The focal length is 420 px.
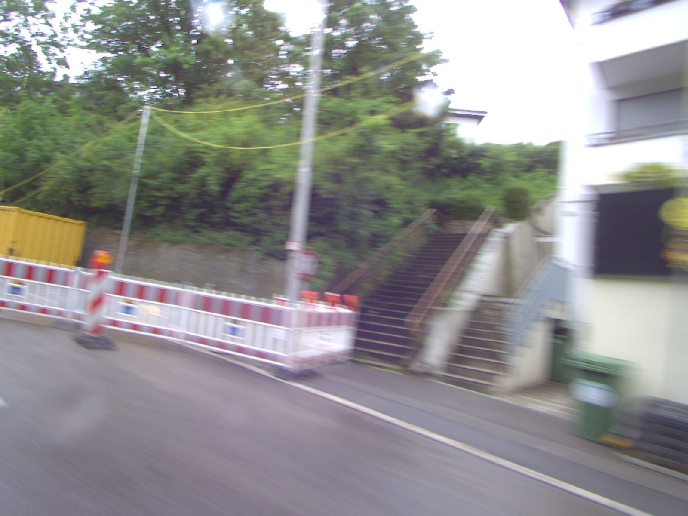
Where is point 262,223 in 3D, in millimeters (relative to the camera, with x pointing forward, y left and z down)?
(11012, 2138, -864)

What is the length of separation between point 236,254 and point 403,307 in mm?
4588

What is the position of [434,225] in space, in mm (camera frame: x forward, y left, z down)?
(16590, -3458, -1187)

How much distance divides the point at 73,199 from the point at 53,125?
426 cm

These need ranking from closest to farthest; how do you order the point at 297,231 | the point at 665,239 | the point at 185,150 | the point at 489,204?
the point at 665,239 < the point at 297,231 < the point at 185,150 < the point at 489,204

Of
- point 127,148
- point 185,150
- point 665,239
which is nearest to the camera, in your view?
point 665,239

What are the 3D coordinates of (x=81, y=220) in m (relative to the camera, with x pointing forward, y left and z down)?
(15.34, 9.74, -1.33)

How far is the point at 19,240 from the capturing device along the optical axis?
40.1 feet

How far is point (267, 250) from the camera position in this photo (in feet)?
35.7

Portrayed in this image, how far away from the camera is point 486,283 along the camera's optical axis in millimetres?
11523

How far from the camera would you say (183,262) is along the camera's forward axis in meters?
12.3

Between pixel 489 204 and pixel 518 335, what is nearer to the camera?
pixel 518 335

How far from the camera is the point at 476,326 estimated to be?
30.8 feet

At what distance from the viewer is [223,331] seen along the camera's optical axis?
9039mm

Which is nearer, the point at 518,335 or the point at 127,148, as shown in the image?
the point at 518,335

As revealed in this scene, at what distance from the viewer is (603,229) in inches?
245

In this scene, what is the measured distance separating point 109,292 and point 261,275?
13.0 feet

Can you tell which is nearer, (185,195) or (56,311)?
(56,311)

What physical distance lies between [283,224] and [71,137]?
11603mm

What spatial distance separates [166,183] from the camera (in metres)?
12.9

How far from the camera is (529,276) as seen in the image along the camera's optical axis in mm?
15785

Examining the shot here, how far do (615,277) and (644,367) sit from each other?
1.21m

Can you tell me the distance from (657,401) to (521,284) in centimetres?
994
